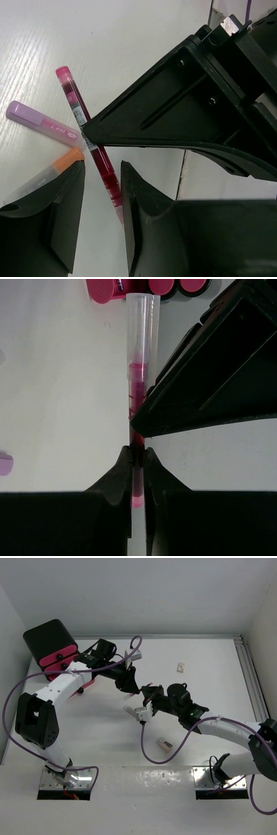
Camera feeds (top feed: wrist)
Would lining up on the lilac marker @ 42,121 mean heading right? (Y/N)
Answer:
N.
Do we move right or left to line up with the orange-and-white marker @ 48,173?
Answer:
left
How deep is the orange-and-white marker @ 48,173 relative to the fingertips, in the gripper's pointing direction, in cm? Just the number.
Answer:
7.9
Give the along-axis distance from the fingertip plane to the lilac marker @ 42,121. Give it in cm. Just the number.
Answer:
13.2
